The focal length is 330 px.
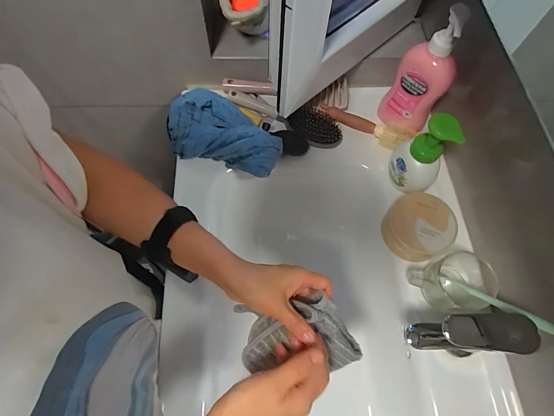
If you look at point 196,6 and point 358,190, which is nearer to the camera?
point 196,6

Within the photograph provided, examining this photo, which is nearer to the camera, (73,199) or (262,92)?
(73,199)

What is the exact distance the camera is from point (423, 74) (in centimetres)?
53.6

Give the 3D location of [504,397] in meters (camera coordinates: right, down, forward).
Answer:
(0.318, 0.265, 0.460)

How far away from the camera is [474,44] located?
25.96 inches

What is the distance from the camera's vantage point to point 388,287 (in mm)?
575

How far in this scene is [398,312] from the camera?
54.2cm

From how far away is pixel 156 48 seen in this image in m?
0.60

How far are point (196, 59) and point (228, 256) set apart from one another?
1.431ft

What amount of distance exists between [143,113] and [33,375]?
2.077 feet

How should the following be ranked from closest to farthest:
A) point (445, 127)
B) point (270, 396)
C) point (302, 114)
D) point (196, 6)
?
point (270, 396) < point (445, 127) < point (196, 6) < point (302, 114)

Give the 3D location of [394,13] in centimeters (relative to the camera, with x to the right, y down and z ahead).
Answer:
(20.8, -34.2, 57.9)

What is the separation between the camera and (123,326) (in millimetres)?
301

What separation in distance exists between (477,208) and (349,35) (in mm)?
374

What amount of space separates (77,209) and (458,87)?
74.9cm

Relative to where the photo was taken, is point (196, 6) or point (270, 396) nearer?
point (270, 396)

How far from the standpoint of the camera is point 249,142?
1.841 ft

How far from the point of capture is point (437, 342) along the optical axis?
0.40m

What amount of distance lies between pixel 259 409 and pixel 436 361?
1.108ft

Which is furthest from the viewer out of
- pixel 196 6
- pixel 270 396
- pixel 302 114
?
pixel 302 114

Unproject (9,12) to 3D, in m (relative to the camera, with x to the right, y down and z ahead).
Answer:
(-0.438, -0.319, 0.537)

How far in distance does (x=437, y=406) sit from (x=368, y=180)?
1.243 ft

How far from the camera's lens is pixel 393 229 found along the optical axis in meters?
0.54
